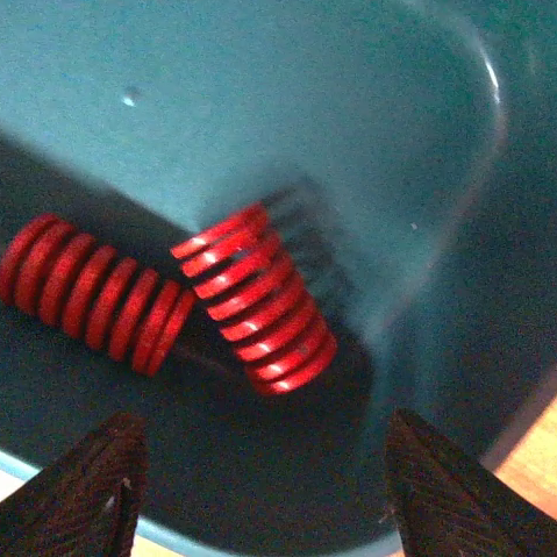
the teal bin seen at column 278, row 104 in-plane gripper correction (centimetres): 0.3 to the right, then 5.7 up
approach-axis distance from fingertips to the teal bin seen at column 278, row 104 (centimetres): 7.9
